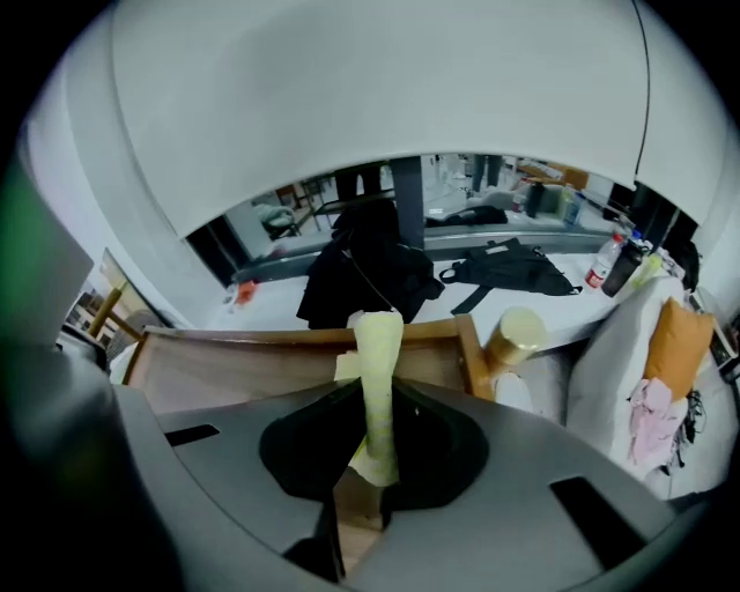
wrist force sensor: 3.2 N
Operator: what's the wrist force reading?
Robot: The wrist force sensor reads 3.2 N.
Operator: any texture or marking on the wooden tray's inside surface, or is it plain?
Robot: Mostly plain, faint wood grain
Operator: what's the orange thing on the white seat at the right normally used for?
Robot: It looks like a cushion, which is normally used for resting or leaning on comfortably.
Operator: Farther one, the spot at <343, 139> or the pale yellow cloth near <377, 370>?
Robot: The spot at <343, 139>.
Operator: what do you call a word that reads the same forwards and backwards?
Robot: It's called a palindrome.
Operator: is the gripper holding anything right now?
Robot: Yes, it has a pale yellow, soft-looking piece of cloth between its black fingers.
